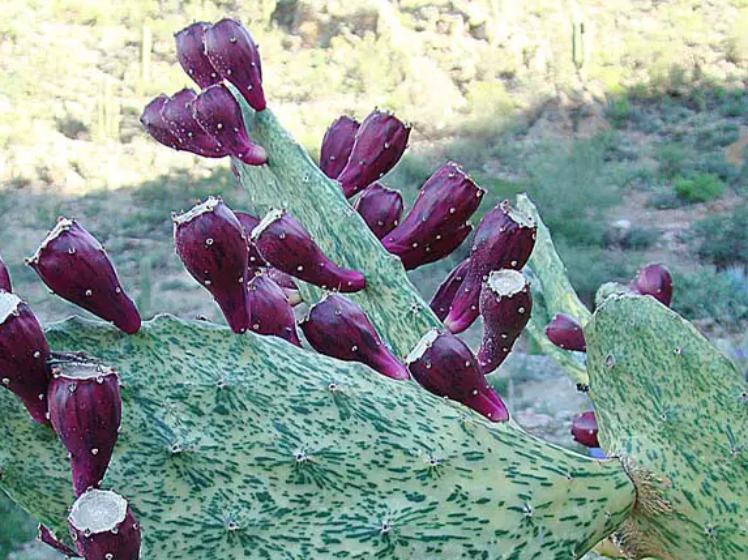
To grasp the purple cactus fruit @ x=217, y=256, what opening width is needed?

about 2.9 centimeters

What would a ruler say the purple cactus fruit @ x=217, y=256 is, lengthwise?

about 6.0 centimeters

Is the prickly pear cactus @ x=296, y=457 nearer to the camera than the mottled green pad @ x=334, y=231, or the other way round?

the prickly pear cactus

